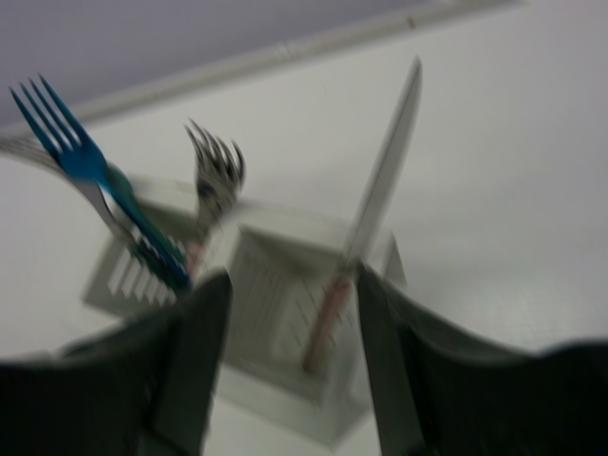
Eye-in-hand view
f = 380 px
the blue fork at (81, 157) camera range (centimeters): 21.8
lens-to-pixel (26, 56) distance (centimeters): 43.2
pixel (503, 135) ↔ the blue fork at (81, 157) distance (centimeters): 32.1
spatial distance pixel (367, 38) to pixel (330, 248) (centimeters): 30.9
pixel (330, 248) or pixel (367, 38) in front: pixel (330, 248)
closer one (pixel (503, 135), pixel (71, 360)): pixel (71, 360)
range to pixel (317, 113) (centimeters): 38.5
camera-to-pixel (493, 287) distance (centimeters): 28.6
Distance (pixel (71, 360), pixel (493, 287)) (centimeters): 29.0
